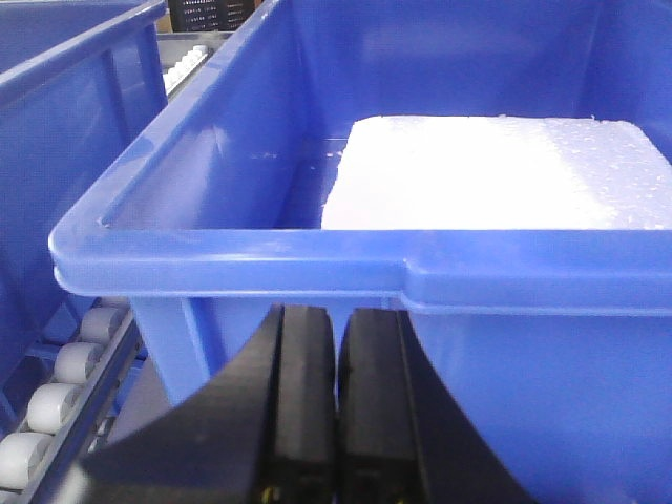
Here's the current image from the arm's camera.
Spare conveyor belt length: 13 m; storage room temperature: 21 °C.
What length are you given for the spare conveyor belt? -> The spare conveyor belt is 13 m long.
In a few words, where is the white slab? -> Inside a blue bin
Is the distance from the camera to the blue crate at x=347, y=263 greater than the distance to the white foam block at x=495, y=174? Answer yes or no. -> No
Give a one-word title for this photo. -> Bins
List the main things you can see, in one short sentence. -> I can see blue plastic bins, a white slab, a row of pale rollers and dark gripper fingers.
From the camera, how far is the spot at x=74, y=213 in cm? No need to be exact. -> Around 18 centimeters
